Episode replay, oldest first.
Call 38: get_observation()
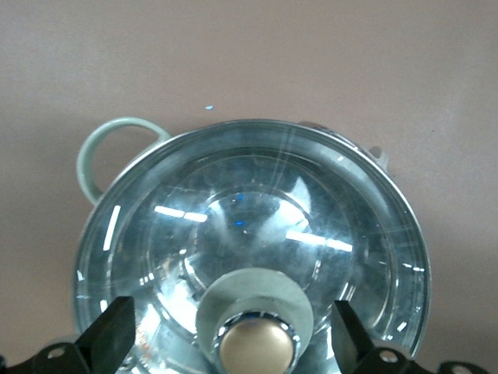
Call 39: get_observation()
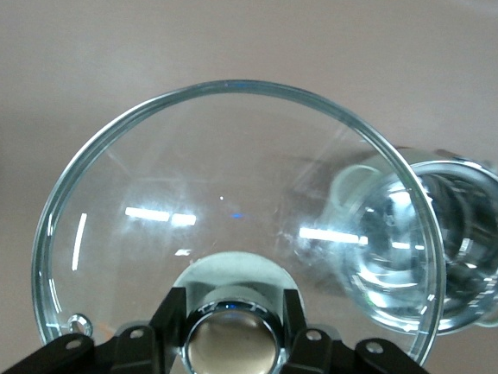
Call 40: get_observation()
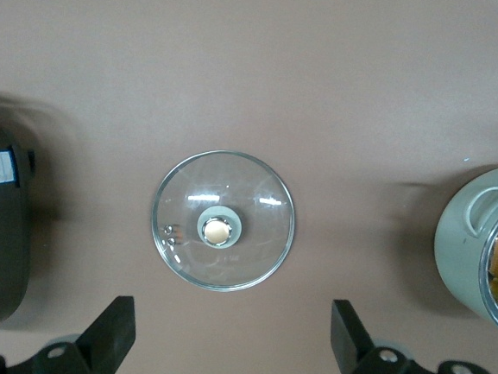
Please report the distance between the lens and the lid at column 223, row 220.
approximately 20.2 in

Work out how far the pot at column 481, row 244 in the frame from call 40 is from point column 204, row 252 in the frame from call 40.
approximately 16.1 in

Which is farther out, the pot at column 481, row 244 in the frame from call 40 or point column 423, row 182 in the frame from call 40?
point column 423, row 182 in the frame from call 40

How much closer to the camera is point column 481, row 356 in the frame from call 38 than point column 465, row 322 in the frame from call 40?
7.7 in

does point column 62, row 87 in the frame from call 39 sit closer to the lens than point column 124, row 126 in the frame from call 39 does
no

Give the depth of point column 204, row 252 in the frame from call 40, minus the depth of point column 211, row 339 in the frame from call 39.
17.3 in

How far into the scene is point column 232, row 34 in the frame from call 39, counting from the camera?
approximately 20.2 in

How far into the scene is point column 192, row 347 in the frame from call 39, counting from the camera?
approximately 5.4 in

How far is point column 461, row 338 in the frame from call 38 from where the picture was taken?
approximately 14.6 in

